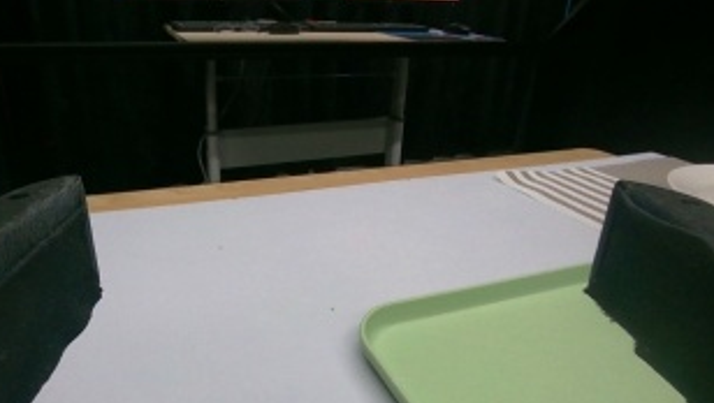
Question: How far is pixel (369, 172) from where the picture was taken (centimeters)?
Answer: about 65.3 cm

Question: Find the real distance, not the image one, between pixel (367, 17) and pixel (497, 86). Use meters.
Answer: about 0.722 m

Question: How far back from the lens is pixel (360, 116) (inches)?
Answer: about 84.5 in

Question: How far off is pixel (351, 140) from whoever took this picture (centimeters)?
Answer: about 196.6 cm

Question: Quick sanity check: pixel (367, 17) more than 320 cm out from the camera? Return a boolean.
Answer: false

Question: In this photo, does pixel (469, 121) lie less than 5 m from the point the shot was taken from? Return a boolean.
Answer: true

